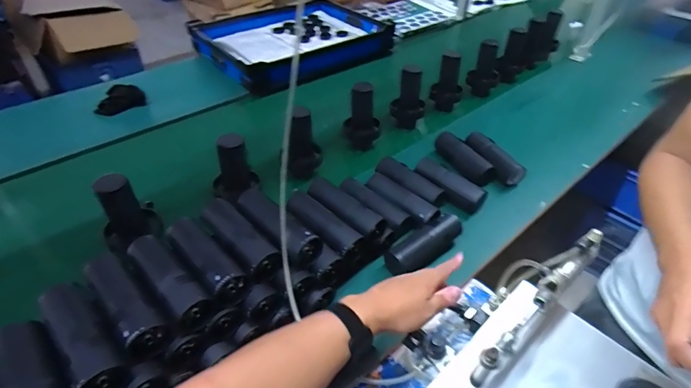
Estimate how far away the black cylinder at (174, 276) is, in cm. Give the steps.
Edges: (133, 241), (204, 321)
Actual size ≈ 14.9 cm
Size in the image = √((204 − 133)² + (321 − 241)²) = 107 px
Focal length ≈ 400 px
Distance = focal length × actual size ÷ size in the image = 400 × 14.9 ÷ 107 = 55.7 cm
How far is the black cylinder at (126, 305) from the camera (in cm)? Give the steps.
Edges: (88, 263), (156, 352)
Actual size ≈ 14.9 cm
Size in the image = √((156 − 88)² + (352 − 263)²) = 112 px
Distance = focal length × actual size ÷ size in the image = 400 × 14.9 ÷ 112 = 53.2 cm
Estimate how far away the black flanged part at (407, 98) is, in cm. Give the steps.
Edges: (419, 68), (399, 127)
Actual size ≈ 17.1 cm
Size in the image = √((419 − 399)² + (127 − 68)²) = 62 px
Distance = focal length × actual size ÷ size in the image = 400 × 17.1 ÷ 62 = 110.3 cm
